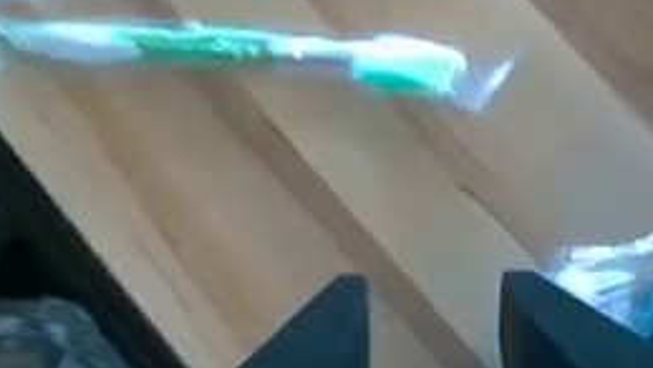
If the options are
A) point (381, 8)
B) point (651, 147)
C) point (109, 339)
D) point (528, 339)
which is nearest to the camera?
point (528, 339)

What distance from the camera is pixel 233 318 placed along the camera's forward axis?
0.301 metres

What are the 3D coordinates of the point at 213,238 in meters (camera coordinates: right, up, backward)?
(-0.040, -0.019, -0.298)

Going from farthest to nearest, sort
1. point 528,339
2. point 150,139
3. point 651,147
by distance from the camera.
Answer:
1. point 150,139
2. point 651,147
3. point 528,339

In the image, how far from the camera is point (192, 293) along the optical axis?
1.006ft

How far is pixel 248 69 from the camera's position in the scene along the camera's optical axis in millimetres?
278

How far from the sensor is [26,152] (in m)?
0.329

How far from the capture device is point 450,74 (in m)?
0.237

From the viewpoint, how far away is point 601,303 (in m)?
0.238

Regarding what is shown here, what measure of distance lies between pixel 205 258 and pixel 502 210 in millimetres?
112

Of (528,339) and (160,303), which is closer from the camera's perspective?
(528,339)

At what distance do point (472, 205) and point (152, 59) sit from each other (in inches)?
4.84

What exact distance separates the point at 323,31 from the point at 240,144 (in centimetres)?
5.2

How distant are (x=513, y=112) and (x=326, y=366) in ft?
0.588

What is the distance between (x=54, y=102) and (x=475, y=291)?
17.5cm

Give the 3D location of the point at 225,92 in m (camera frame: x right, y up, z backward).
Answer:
(-0.034, 0.032, -0.284)

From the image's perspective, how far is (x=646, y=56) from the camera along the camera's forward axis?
0.734ft

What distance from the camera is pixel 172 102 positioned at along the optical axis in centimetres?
29.5

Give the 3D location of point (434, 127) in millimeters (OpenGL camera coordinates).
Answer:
(34, 18, -254)

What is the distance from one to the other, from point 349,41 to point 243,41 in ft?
0.122

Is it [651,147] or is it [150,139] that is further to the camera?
[150,139]

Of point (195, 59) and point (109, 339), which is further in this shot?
point (109, 339)

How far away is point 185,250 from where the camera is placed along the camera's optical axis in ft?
1.000
